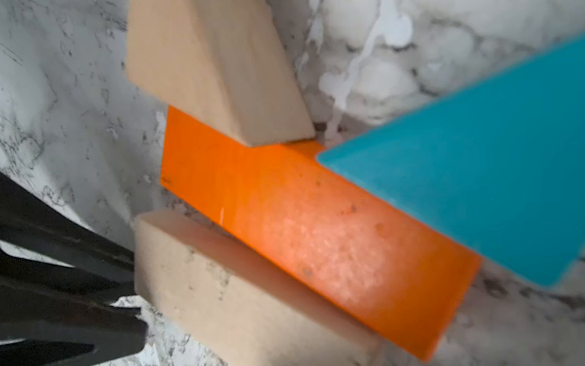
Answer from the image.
(1) Could you estimate how far the surface at (301, 124) is from the camera in centimeters? Digits only.
Solution: 9.2
(2) what's the real distance the surface at (160, 47) to the surface at (434, 324)
(in centimeters) Digits only.
Solution: 7.9
(3) Looking at this photo, is the surface at (241, 247) or the surface at (434, 324) farther from where the picture was taken?
Solution: surface at (241, 247)
(4) Compute the depth of the surface at (243, 356) in camera coordinates. (in centimeters) Digits only.
Solution: 9.4
